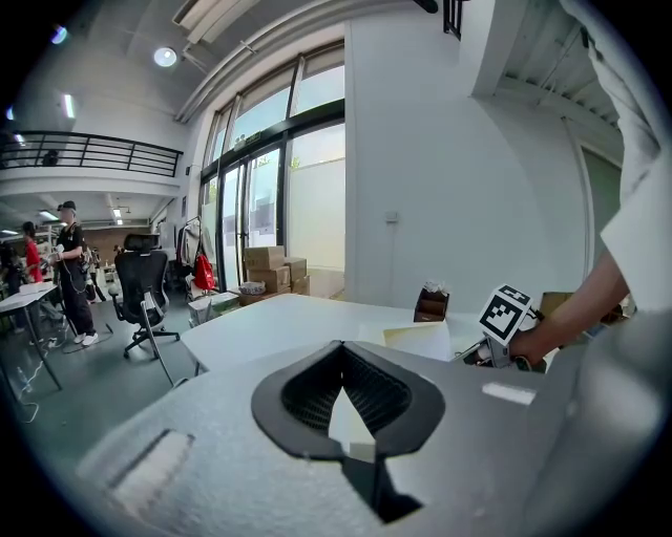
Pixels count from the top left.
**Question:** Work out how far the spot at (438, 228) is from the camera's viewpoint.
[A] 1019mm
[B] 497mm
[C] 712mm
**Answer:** A

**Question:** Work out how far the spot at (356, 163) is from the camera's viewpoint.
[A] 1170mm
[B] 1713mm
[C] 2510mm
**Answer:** A

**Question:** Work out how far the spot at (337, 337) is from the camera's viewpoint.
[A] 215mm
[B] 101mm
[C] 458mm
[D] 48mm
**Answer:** C

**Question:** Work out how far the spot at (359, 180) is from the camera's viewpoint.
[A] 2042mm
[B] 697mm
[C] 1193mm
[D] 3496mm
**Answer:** C

